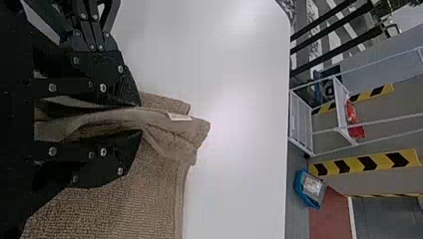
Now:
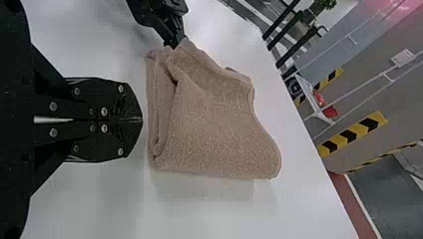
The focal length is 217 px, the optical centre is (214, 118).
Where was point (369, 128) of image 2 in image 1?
[395, 164]
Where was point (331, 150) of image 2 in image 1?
[341, 171]
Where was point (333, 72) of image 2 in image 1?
[381, 87]
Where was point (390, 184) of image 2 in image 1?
[396, 220]
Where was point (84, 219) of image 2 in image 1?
out of view
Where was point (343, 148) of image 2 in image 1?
[356, 174]
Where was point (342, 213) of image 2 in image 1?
out of view
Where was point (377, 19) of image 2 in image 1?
out of view
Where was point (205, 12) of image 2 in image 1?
out of view
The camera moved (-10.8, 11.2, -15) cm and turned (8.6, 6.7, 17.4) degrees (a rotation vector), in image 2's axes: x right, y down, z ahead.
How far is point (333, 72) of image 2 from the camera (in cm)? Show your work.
In image 1: (381, 87)
Lens distortion: small
With the camera's turn undone = (381, 87) rotated by (-8.6, -6.7, -17.4) degrees = (330, 80)
Shift in y = 80 - 72 = 8 px, too small to triangulate
Estimated depth: about 221.5 cm
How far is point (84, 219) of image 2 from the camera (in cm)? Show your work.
In image 1: out of view, so can't triangulate
Estimated depth: about 17.5 cm
